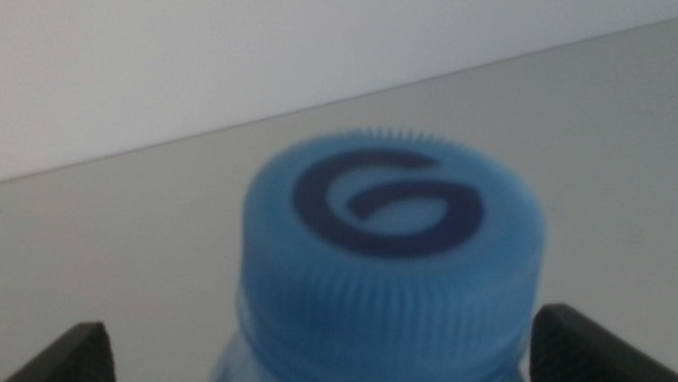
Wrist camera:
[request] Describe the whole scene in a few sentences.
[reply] A blue bottle with a ridged blue cap stands in front of a plain grey surface, with a paler area beyond it. The cap has a dark, curved logo resembling a letter G. Two dark gripper fingertips show at the lower left and lower right.
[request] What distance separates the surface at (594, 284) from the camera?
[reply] approximately 313 mm
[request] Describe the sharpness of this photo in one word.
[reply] Blurry
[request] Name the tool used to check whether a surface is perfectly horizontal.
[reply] A spirit level
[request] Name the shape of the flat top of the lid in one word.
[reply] Round
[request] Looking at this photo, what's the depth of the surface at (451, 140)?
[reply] approximately 406 mm
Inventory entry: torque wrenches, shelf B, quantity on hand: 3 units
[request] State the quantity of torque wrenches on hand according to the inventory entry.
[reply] There are 3 torque wrenches on hand.
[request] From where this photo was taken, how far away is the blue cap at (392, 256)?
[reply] approximately 319 mm
